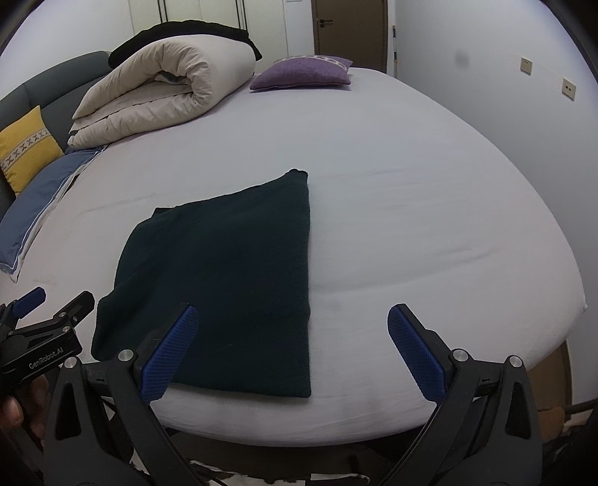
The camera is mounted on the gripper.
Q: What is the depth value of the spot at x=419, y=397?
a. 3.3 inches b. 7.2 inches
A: b
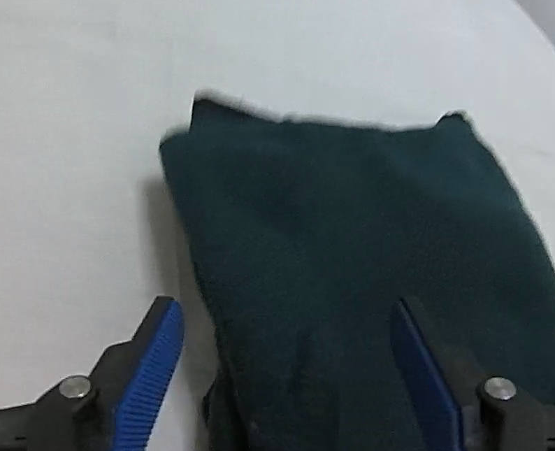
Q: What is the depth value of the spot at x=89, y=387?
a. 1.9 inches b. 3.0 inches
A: b
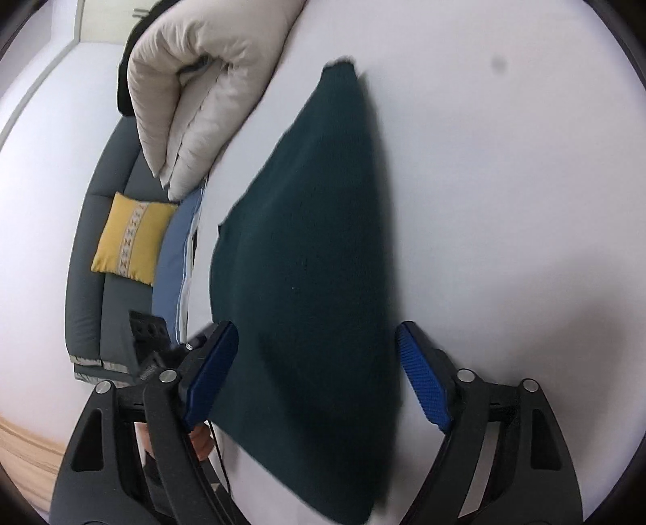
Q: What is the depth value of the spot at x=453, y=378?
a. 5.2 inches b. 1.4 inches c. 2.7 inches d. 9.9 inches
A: c
